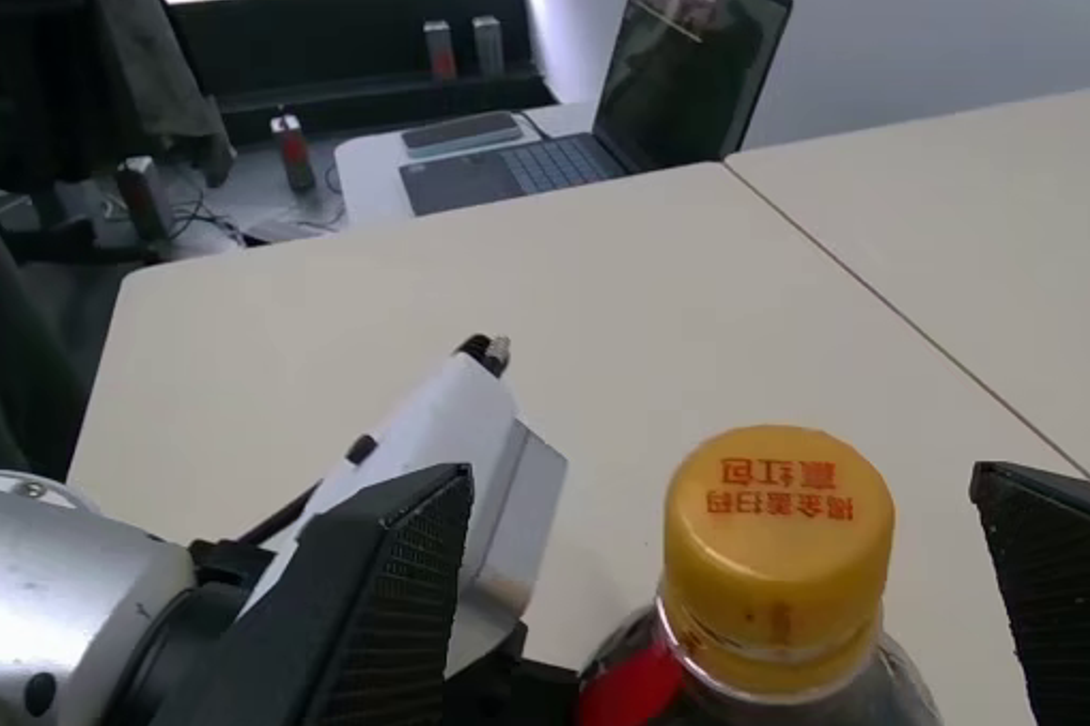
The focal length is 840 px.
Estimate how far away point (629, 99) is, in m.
0.971
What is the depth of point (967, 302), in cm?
42.6
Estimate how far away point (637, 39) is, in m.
0.954
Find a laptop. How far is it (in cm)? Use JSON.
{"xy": [702, 26], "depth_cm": 85.9}
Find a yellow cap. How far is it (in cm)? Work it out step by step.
Position in the image: (779, 511)
Endpoints: (773, 693), (782, 426)
Size in the image = √((782 - 773)² + (693 - 426)²) = 267 px
True size ≈ 3.4 cm
Depth = focal length × true size / size in the image = 840 × 3.4 / 267 = 10.7 cm
